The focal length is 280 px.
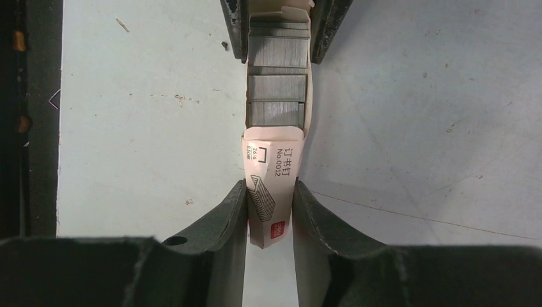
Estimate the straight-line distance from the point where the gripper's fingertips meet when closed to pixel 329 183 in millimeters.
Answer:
33

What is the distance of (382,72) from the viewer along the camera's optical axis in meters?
0.13

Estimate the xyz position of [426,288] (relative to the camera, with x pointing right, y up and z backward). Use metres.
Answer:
(0.017, -0.015, -0.031)

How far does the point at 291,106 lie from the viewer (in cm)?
12.5

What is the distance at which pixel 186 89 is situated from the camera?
0.13m

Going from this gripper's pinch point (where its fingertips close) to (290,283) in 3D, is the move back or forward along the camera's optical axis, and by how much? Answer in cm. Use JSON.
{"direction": "forward", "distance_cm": 3.1}

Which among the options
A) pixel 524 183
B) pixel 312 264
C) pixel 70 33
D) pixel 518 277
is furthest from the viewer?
pixel 524 183

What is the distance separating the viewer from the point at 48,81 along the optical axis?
14.6cm

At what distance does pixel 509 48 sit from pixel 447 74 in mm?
29

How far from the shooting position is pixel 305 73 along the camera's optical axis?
122 millimetres

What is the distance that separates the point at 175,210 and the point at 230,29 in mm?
105

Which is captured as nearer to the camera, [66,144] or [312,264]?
[312,264]

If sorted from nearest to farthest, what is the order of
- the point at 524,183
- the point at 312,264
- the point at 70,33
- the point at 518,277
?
1. the point at 518,277
2. the point at 312,264
3. the point at 70,33
4. the point at 524,183

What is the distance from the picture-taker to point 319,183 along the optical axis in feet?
0.50

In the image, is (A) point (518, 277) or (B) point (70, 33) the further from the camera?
(B) point (70, 33)

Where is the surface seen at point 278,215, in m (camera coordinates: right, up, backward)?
(0.003, -0.030, -0.134)

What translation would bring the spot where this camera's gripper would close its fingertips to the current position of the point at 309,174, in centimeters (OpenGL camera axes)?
(2.1, 0.6, -0.2)

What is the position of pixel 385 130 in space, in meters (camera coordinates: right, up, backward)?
(0.059, 0.012, -0.143)

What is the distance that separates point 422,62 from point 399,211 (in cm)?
8.4

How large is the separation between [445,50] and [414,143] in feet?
0.15

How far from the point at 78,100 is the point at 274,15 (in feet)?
0.34

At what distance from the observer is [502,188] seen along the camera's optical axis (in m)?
0.16

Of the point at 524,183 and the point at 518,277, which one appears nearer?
the point at 518,277

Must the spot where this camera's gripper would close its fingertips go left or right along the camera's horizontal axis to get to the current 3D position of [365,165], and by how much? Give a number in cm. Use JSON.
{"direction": "right", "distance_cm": 5.2}

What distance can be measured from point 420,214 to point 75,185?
198 mm

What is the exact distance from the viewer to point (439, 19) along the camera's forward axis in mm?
124

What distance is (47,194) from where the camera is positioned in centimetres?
17.0
